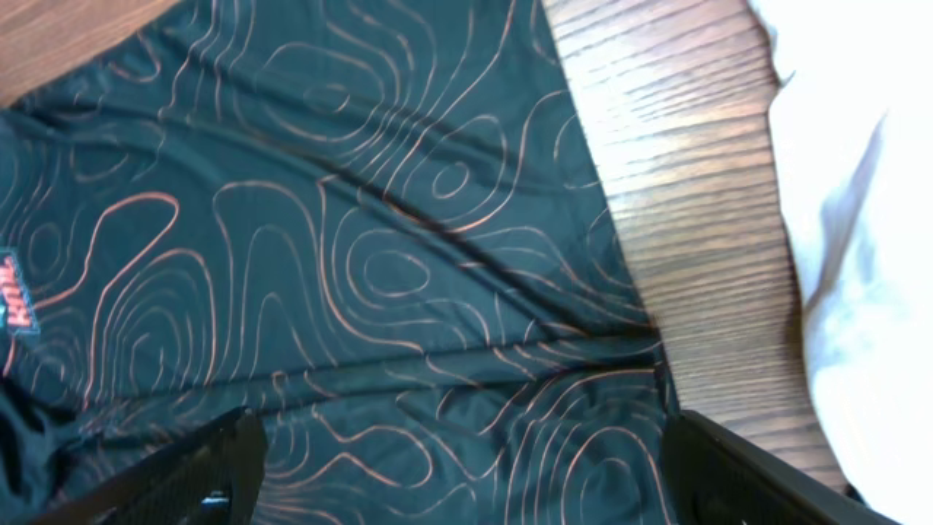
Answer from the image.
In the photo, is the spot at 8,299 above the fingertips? yes
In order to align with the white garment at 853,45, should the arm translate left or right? right
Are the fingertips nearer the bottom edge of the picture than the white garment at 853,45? yes
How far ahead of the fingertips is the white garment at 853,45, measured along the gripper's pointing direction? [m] 0.16 m
